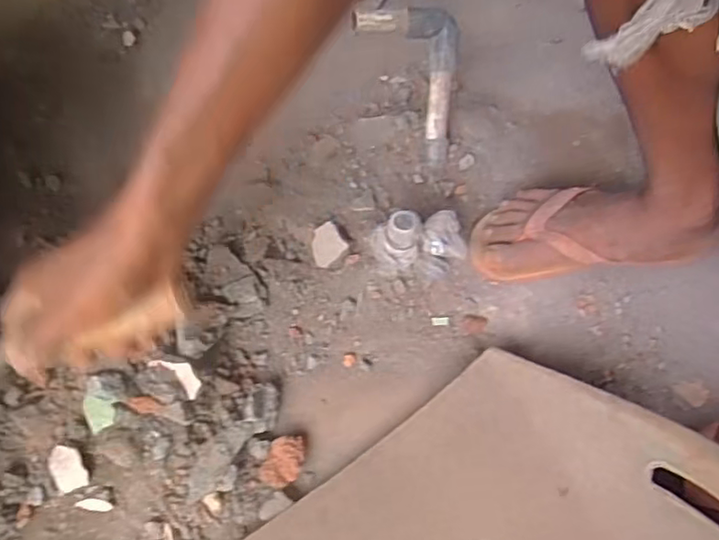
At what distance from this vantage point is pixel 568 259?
585mm

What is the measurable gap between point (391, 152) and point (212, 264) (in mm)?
229

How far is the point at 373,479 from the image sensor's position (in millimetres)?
517

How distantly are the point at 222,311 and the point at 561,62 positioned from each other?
20.07 inches

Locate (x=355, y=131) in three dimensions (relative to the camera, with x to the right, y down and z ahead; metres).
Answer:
(-0.006, -0.154, 0.691)

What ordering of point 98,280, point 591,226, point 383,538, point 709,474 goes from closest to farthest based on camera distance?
point 98,280 → point 709,474 → point 383,538 → point 591,226

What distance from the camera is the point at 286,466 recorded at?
1.709 feet

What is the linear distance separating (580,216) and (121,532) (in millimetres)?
502

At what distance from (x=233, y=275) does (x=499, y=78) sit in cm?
40.3

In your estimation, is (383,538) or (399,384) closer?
(383,538)

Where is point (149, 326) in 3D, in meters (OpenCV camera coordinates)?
(-0.135, 0.036, 0.380)

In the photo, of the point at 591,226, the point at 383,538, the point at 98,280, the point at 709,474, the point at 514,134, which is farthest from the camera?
the point at 514,134

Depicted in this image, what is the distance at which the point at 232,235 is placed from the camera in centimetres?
62.4

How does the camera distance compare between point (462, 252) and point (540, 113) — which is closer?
point (462, 252)

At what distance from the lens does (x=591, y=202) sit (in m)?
0.595

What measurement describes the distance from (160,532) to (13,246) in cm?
31.9

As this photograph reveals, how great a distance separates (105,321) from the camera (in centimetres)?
36.3

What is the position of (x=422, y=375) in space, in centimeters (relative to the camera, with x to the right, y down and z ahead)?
(6.1, 10.3, 58.6)

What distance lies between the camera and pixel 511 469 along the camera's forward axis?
1.664ft

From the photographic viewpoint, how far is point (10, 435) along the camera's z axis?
522 millimetres

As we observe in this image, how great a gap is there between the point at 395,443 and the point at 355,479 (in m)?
0.048

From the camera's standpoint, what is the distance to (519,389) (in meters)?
0.520

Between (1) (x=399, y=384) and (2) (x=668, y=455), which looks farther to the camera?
(1) (x=399, y=384)
